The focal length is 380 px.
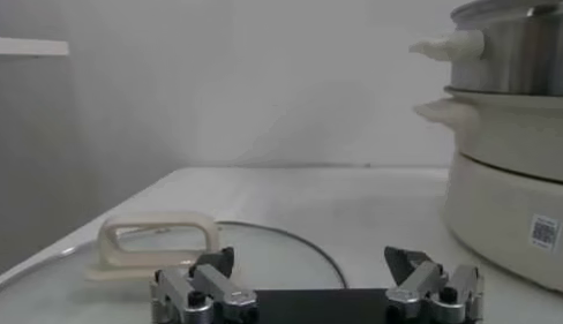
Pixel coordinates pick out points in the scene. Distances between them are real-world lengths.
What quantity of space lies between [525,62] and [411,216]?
229 millimetres

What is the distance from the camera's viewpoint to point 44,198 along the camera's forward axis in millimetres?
801

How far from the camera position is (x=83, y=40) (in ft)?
2.30

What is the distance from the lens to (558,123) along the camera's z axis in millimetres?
251

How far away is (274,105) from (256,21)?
14.5 cm

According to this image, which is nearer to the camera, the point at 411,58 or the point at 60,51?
the point at 60,51

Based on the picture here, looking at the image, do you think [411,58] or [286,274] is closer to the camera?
[286,274]

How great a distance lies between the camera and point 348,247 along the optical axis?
1.232 feet

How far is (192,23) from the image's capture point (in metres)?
0.66

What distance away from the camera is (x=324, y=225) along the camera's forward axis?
0.43 metres

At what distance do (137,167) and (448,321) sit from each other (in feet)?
2.29

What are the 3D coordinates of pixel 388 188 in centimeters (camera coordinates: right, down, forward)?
(15.7, 3.9, 55.1)

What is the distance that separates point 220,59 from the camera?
2.203 ft

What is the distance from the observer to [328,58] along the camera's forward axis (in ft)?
2.11

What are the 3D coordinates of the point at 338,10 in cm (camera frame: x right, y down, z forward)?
(9.4, -24.8, 62.2)

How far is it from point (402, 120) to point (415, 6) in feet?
0.61

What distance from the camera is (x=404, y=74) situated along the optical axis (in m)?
0.63

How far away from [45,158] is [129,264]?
62.1 centimetres

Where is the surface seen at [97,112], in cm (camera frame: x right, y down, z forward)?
(-35.2, -9.5, 73.2)

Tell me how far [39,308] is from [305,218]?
27.3 centimetres

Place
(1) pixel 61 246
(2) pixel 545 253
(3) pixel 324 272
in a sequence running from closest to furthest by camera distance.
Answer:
(2) pixel 545 253 < (3) pixel 324 272 < (1) pixel 61 246

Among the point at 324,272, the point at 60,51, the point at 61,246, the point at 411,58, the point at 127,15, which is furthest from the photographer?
the point at 127,15

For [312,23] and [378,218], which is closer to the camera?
[378,218]
